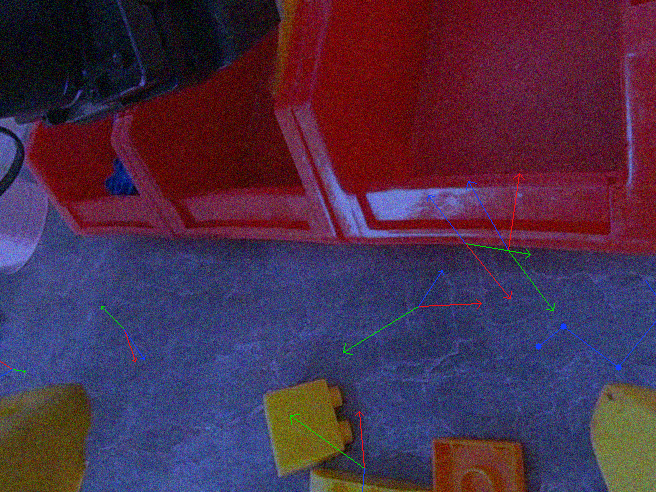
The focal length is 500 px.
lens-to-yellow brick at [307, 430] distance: 21.9 cm
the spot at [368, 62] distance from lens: 21.2 cm
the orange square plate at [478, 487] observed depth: 18.4 cm
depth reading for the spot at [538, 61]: 21.6 cm
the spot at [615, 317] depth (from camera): 17.8 cm
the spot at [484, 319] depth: 20.7 cm
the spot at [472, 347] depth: 20.7 cm
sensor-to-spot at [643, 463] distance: 8.0 cm
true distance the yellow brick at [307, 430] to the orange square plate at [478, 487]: 7.4 cm
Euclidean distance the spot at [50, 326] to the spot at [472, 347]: 35.4 cm
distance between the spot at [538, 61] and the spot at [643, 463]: 18.5 cm
